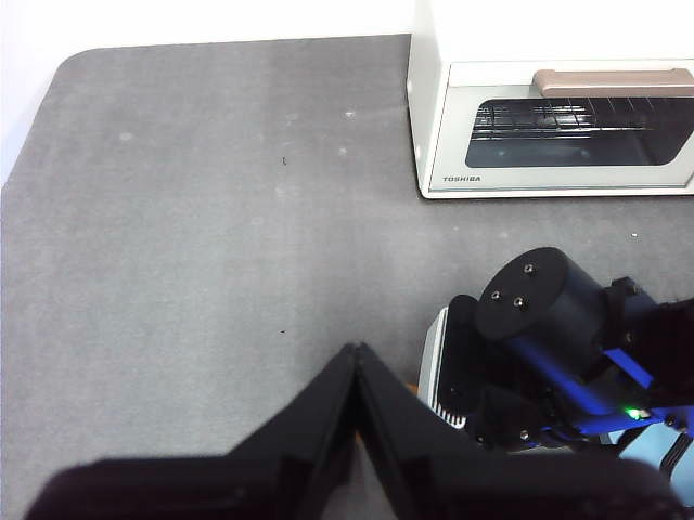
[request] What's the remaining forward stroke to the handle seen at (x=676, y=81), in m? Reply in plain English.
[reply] Close to 0.332 m.
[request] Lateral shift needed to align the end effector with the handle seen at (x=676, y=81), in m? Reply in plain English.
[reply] Estimate: 0.266 m right.
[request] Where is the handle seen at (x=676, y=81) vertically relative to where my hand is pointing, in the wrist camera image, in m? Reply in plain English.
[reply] Approximately 0.067 m up.
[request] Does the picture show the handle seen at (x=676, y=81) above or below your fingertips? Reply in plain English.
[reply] In the picture, the handle seen at (x=676, y=81) is above the fingertips.
